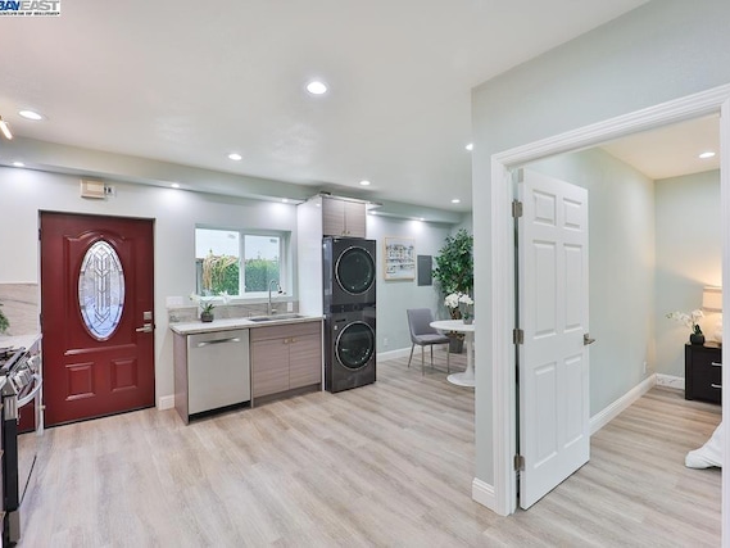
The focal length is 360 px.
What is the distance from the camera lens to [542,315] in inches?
85.7

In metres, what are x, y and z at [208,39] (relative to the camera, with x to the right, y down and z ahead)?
(-0.75, -1.12, 1.75)

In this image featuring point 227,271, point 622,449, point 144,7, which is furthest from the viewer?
point 227,271

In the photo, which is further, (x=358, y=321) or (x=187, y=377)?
(x=358, y=321)

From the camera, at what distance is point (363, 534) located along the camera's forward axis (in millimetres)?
1960

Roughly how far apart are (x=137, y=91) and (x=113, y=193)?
1801mm

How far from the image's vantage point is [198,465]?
8.96 ft

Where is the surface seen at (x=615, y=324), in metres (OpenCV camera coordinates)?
(2.40, 0.48, 3.39)

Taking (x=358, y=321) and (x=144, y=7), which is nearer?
(x=144, y=7)

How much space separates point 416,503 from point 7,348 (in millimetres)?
2978

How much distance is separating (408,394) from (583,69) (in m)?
3.52

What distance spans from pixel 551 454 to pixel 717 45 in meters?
2.23

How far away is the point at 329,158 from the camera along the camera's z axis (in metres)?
3.55

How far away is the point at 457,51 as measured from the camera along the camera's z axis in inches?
72.5

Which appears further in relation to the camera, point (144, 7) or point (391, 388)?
point (391, 388)

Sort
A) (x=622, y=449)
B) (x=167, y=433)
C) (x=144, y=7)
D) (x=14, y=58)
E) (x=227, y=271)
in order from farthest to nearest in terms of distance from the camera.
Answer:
(x=227, y=271) > (x=167, y=433) > (x=622, y=449) > (x=14, y=58) > (x=144, y=7)

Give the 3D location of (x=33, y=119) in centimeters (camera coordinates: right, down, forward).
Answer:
(-238, -111, 267)

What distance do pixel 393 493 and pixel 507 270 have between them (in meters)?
1.59

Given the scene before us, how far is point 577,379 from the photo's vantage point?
98.1 inches

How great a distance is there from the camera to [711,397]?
3597 mm

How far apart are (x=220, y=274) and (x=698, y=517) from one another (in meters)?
4.52

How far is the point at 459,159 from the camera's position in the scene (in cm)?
364

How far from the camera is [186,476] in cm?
258
